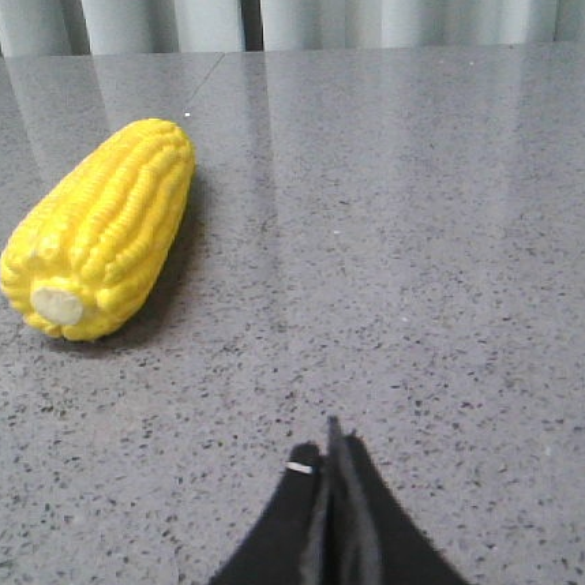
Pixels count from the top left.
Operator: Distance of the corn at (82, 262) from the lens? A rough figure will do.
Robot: Looks like 23 cm.
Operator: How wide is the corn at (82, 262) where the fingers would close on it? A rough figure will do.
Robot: Around 5 cm across.
